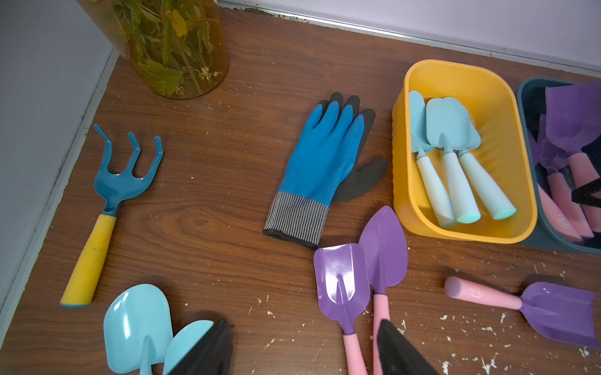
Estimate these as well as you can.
Could you tell me the width of the blue glove? Give it in centimetres. Leave out the unit.
8.4
Work out how far the yellow box is from the camera's viewpoint. Give it in centimetres. Leave out the unit.
33.4
distance the blue glove seen at (324, 155) and the yellow box seen at (439, 78)
Give it in centimetres. Leave out the unit.
22.0
how far away is the blue glove from the camera in this shot
Give it in centimetres. Leave out the unit.
31.4
What is the real-world size of the blue glove at its longest? Give it in centimetres. Leave out the unit.
23.6
